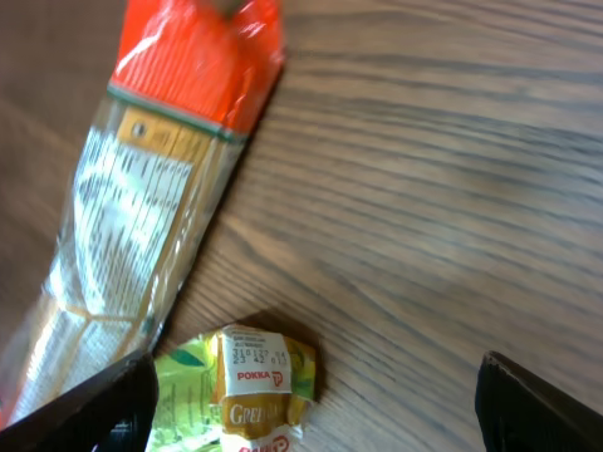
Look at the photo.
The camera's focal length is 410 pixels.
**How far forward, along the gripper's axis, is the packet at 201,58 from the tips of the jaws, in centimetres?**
10.3 cm

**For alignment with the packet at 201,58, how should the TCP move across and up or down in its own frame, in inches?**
left 1.8 in, up 2.5 in

